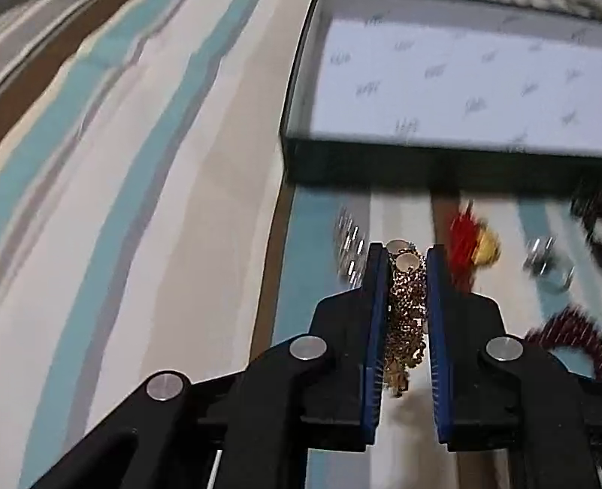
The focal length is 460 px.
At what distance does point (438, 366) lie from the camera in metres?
0.081

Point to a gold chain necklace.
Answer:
(405, 315)

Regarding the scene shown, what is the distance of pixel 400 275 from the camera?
0.408ft

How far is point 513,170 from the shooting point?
22.9 centimetres

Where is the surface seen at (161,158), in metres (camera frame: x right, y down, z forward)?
(-0.085, -0.047, 0.269)

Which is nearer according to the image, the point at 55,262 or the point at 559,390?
the point at 559,390

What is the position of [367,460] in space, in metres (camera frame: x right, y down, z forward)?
(0.021, 0.085, 0.166)

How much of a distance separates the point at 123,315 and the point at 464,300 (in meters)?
0.164

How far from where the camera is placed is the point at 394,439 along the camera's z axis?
0.171m

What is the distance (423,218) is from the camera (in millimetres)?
238

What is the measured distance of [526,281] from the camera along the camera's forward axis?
210 mm

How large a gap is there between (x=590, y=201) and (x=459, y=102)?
119 millimetres

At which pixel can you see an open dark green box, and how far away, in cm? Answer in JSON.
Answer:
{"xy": [514, 176], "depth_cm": 23.2}

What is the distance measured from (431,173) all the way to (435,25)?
0.684 feet

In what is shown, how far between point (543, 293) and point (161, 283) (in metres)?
0.184

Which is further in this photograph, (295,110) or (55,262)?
(295,110)

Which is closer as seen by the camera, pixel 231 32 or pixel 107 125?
pixel 107 125

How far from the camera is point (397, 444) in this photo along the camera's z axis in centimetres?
16.9

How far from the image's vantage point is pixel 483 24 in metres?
0.358
